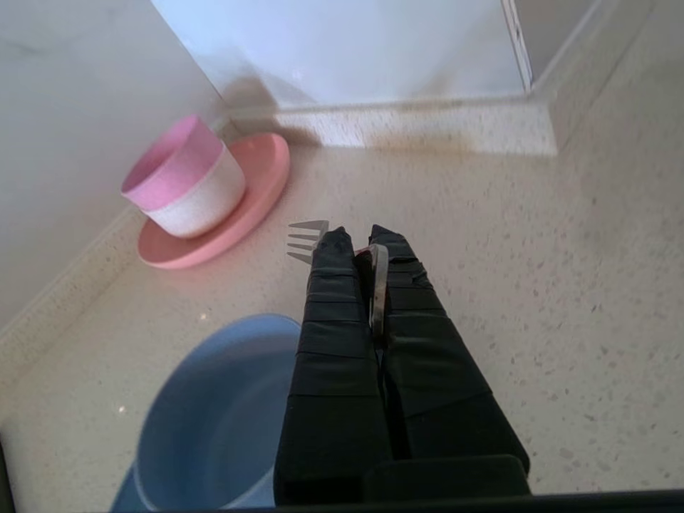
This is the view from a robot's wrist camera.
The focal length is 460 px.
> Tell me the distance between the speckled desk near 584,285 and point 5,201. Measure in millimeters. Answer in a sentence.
Taking depth into account, the speckled desk near 584,285 and point 5,201 are 546 millimetres apart.
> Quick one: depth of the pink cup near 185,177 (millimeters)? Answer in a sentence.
The z-distance from the camera to the pink cup near 185,177 is 422 millimetres.
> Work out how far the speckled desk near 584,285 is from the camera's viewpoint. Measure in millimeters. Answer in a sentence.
In camera coordinates, the speckled desk near 584,285 has a depth of 254 millimetres.
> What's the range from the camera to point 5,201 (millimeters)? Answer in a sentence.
The camera depth at point 5,201 is 482 millimetres.
